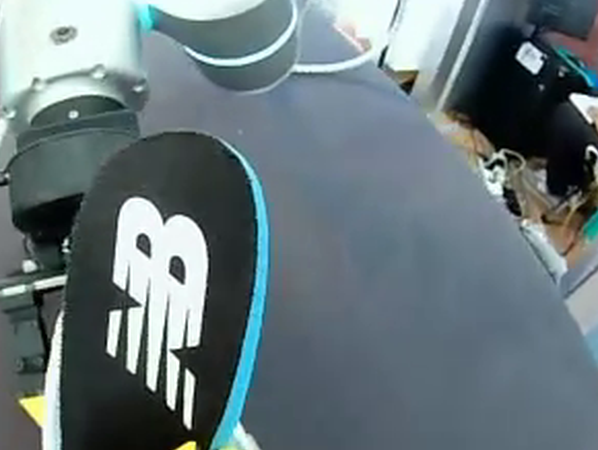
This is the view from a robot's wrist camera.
**How far is the black insole at (159, 310) from where the picture was taken? Report lengths in cm. No need to be exact.**
Relative to the camera, the black insole at (159, 310) sits at a depth of 11 cm.

**Please determine whether point (382, 314) is closer to the camera than point (236, 178).**
no

**Tell me the distance between the camera and point (205, 360). Report lengths in cm. No need to be exact.**
In camera coordinates, point (205, 360) has a depth of 11 cm.

**Would you say point (432, 228) sits under 20 cm away from the camera?**
no

**Estimate how far from the lens point (423, 25) is. Report lengths in cm. No need to be exact.**
From the viewpoint of this photo, point (423, 25) is 175 cm away.

